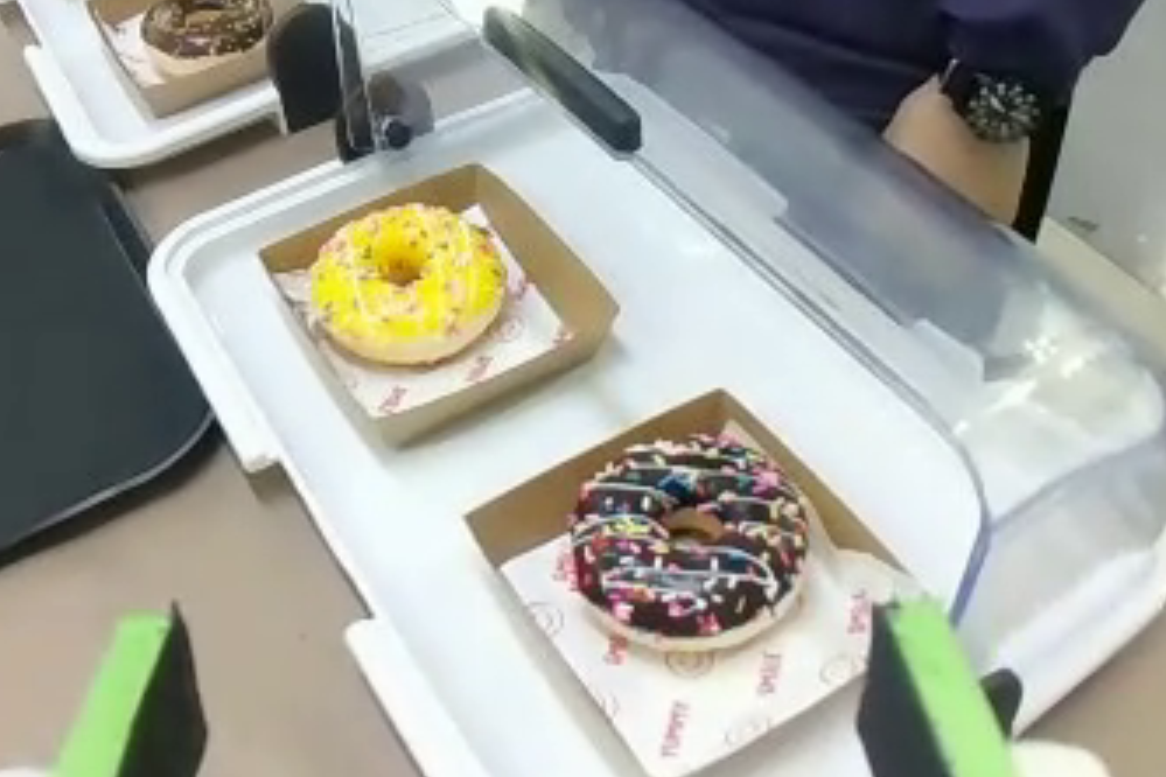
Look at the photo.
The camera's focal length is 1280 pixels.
If you had to point to where the yellow donut at (404,285) isn't, would you point right or left of centre? right
If this photo were turned upside down, would the sprinkled donut at (695,523) show up to the left or right of the yellow donut at (404,285)? left
